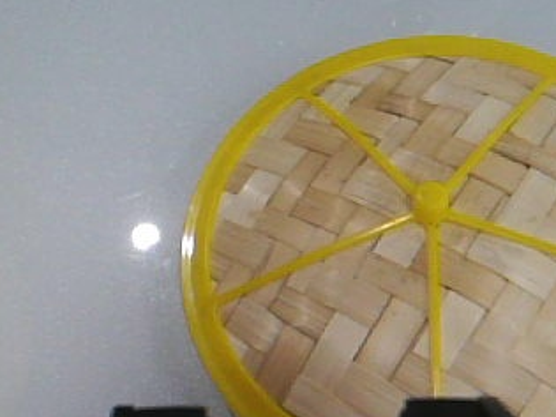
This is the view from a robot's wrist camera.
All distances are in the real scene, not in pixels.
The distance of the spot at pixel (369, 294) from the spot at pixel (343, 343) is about 22 millimetres.
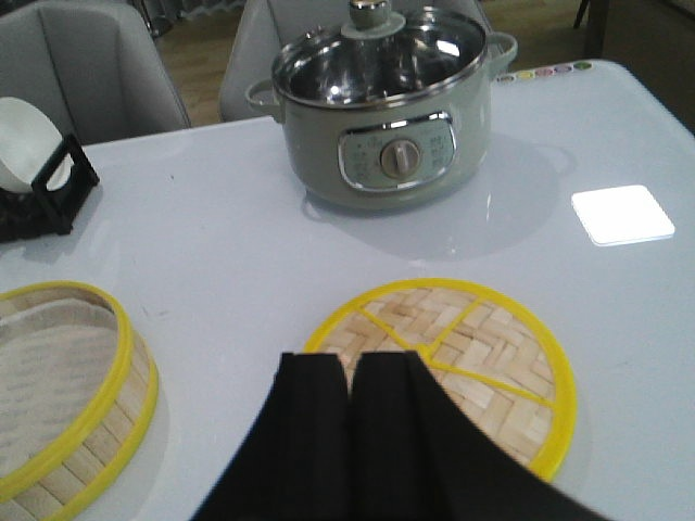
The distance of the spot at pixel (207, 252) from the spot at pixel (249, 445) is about 553 millimetres.
